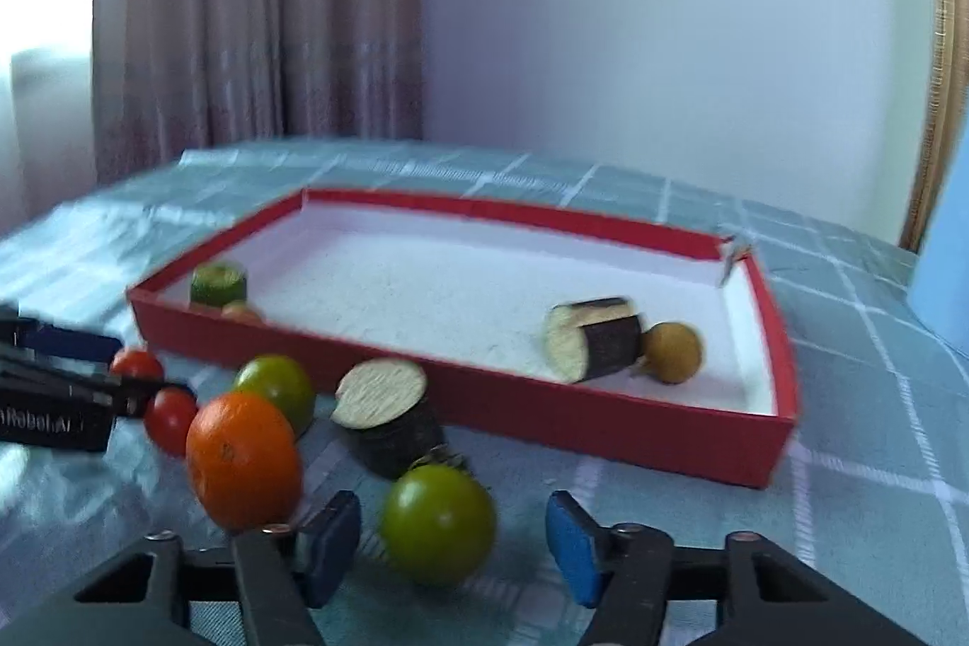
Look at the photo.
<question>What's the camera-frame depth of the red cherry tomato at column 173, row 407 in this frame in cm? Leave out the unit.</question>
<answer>18.3</answer>
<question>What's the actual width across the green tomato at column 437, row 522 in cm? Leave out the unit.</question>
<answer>3.2</answer>
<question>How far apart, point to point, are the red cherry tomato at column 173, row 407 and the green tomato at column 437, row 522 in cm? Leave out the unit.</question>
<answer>11.6</answer>
